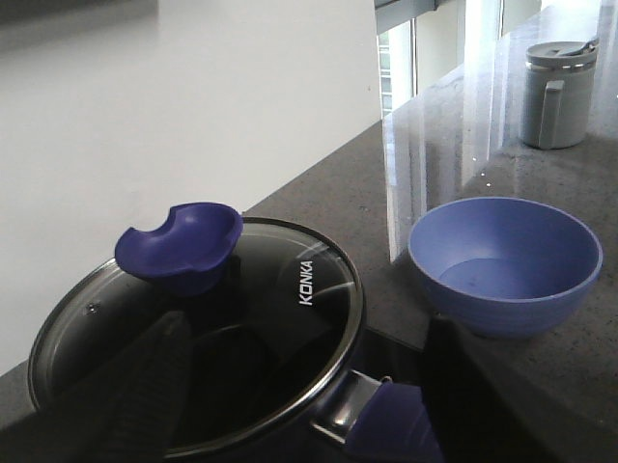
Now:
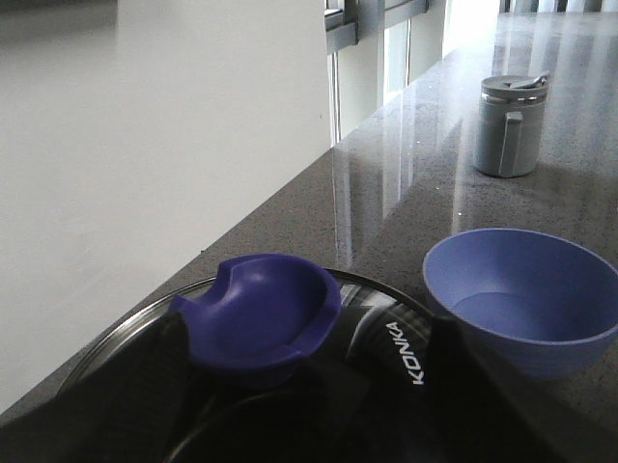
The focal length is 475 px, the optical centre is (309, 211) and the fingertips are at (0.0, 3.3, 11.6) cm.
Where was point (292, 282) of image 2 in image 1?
[213, 223]
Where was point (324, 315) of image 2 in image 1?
[223, 245]
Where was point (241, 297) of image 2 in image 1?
[176, 232]
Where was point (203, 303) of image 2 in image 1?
[150, 234]
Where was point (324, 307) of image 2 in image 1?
[224, 240]
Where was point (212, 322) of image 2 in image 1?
[152, 247]
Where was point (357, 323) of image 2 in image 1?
[287, 260]
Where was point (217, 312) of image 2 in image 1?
[159, 241]
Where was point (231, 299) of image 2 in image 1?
[170, 233]
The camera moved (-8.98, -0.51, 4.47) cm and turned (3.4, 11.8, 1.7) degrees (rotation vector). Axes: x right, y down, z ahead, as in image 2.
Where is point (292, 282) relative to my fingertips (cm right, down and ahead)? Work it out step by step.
Match in image 1: (213, 223)
Lens distortion: small
Corrected for the turn = (213, 223) rotated by (-3.4, -11.8, -1.7) degrees = (105, 258)
Shift in x = 105 − 292 = -187 px
Pixels from centre = 105 − 309 = -204 px
Depth = (focal length × move right − pixels from centre × move ahead) ÷ shift = (475 × (-8.98) − (-204) × 4.47) ÷ (-187) = (-4265.5 − (-911.88)) ÷ (-187) = -3353.62 ÷ (-187) = 17.9 cm
Right of the camera = (x − centre x) × depth ÷ focal length = (292 − 309) × 17.9 ÷ 475 = -0.6 cm
Down from the camera = (y − centre y) × depth ÷ focal length = (282 − 211) × 17.9 ÷ 475 = 2.7 cm
From the fingertips = (right, down, depth) − fingertips = (-0.6, 2.7, 17.9) − (0.0, 3.3, 11.6) = (-0.6, -0.6, 6.3) cm
Would closing now pinch that exact spot? no
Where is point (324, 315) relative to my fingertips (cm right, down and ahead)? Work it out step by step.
Match in image 1: (223, 245)
Lens distortion: small
Corrected for the turn = (223, 245) rotated by (-3.4, -11.8, -1.7) degrees = (117, 281)
Shift in x = 117 − 324 = -207 px
Pixels from centre = 117 − 309 = -192 px
Depth = (focal length × move right − pixels from centre × move ahead) ÷ shift = (475 × (-8.98) − (-192) × 4.47) ÷ (-207) = (-4265.5 − (-858.24)) ÷ (-207) = -3407.26 ÷ (-207) = 16.5 cm
Right of the camera = (x − centre x) × depth ÷ focal length = (324 − 309) × 16.5 ÷ 475 = 0.5 cm
Down from the camera = (y − centre y) × depth ÷ focal length = (315 − 211) × 16.5 ÷ 475 = 3.6 cm
From the fingertips = (right, down, depth) − fingertips = (0.5, 3.6, 16.5) − (0.0, 3.3, 11.6) = (0.5, 0.3, 4.9) cm
Would closing now pinch that exact spot? no
